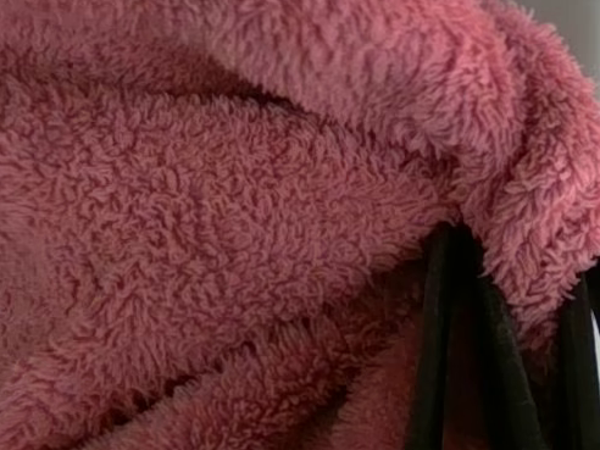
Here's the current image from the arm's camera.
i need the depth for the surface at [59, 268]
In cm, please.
12.9 cm

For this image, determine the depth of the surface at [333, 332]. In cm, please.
13.0 cm

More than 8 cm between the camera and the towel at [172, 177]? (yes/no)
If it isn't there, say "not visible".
Yes

